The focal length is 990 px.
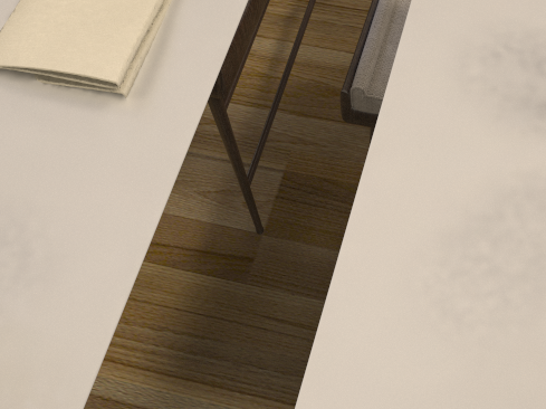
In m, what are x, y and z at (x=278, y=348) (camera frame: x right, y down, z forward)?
(0.01, 0.22, 1.57)

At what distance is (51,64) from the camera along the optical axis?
34.9 inches

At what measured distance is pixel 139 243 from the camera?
2.68ft

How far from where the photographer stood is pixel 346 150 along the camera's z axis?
67.9 inches

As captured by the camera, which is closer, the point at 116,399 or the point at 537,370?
the point at 537,370

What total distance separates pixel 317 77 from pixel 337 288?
1.07 meters

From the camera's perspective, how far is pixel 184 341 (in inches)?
62.7

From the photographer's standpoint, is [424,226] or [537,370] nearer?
[537,370]

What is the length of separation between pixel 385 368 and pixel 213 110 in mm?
696

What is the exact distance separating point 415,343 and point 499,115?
0.71ft

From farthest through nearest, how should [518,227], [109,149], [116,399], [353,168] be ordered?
1. [353,168]
2. [116,399]
3. [109,149]
4. [518,227]

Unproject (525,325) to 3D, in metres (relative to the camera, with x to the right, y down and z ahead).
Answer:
(0.19, 0.09, 0.75)

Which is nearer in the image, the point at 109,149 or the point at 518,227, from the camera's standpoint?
the point at 518,227

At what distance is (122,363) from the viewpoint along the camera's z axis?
1.59 metres

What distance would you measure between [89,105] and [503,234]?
0.38 metres

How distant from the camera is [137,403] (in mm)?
1556

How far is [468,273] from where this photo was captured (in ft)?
2.53

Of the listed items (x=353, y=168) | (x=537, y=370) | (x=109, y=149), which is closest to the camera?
(x=537, y=370)

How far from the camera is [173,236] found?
5.53 ft

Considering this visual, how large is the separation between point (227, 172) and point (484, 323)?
1.02 m

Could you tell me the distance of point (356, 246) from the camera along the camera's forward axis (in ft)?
2.60

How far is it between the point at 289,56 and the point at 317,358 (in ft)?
3.22

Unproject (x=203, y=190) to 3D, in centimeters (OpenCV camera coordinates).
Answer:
(-12, -2, 172)
